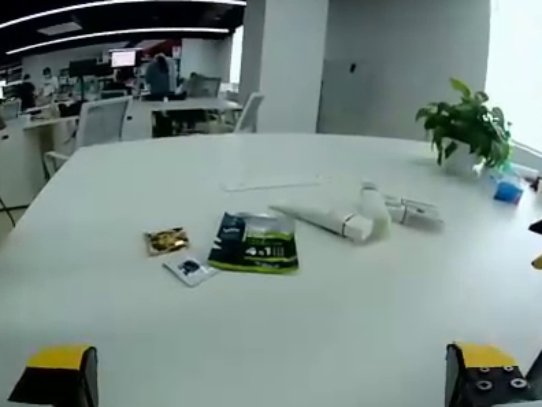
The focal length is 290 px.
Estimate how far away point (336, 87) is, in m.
3.629
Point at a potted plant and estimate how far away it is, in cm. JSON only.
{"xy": [467, 129], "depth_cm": 82.1}
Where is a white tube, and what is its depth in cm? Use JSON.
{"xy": [320, 218], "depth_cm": 47.3}
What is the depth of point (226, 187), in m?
0.608
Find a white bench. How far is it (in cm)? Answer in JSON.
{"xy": [282, 341], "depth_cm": 26.2}
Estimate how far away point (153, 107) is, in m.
2.183
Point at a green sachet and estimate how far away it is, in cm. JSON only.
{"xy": [255, 243], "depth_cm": 41.3}
